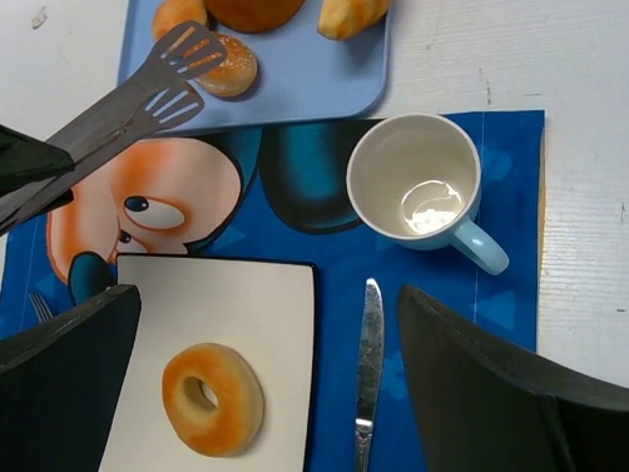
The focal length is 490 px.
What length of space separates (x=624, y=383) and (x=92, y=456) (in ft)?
1.136

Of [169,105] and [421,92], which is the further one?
[421,92]

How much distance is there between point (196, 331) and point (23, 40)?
48.8 centimetres

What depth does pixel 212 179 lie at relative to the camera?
479 mm

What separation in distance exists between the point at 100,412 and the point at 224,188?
367 mm

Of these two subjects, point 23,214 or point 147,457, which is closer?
point 23,214

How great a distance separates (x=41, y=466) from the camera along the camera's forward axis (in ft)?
0.295

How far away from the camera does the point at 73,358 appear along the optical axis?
10.3 cm

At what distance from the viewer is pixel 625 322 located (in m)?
0.342

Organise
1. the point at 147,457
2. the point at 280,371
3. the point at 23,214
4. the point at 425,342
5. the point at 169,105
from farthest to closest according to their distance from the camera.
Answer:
the point at 147,457
the point at 280,371
the point at 169,105
the point at 23,214
the point at 425,342

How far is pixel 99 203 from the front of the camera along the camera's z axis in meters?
0.530

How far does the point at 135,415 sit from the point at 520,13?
49.0 centimetres

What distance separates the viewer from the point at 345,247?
0.420 m

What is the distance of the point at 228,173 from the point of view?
473mm

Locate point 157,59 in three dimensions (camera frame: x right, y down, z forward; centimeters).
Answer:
(-11.5, -12.9, 35.3)

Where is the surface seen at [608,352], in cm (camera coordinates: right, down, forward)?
(20.0, 8.0, 34.2)

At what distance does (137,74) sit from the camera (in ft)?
1.135

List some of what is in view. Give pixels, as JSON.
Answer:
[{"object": "small roll", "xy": [229, 65]}]
